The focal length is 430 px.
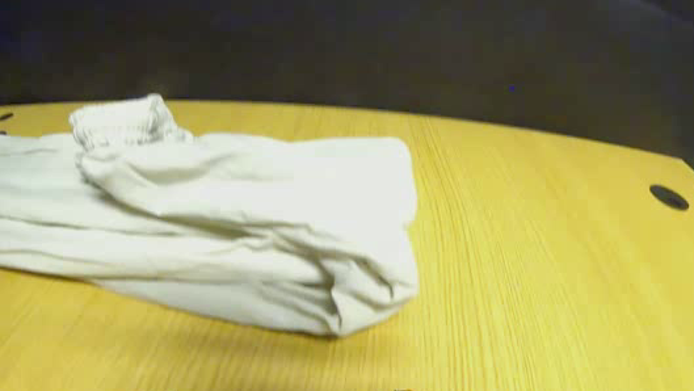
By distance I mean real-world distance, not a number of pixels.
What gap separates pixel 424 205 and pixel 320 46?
0.755ft

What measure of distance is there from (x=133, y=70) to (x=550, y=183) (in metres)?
0.490

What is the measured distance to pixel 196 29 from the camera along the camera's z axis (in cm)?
41.0

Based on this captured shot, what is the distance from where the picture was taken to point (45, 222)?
0.240 meters

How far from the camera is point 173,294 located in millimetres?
224

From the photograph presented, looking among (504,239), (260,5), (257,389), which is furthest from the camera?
(260,5)

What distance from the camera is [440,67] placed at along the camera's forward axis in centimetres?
44.7

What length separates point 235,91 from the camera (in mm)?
473

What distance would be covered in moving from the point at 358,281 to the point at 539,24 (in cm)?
38.2

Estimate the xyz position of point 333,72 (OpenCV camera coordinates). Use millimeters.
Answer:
(-11, -157, 456)

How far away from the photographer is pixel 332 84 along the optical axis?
46.8 centimetres

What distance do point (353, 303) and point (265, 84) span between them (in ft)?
1.109

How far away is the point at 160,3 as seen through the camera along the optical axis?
38.3 centimetres

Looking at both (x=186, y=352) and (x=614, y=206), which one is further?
(x=614, y=206)

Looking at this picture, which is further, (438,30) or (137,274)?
(438,30)

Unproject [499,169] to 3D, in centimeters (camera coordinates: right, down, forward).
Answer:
(15.2, -3.0, 39.9)

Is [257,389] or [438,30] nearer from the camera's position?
[257,389]

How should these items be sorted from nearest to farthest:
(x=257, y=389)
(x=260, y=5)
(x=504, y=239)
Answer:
1. (x=257, y=389)
2. (x=504, y=239)
3. (x=260, y=5)

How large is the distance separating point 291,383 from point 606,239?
11.44 inches

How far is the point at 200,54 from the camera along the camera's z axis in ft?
1.424

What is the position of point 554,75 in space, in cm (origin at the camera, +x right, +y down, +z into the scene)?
(25.1, -16.2, 44.0)

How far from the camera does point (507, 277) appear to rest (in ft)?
0.882

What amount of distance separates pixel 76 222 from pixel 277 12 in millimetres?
310
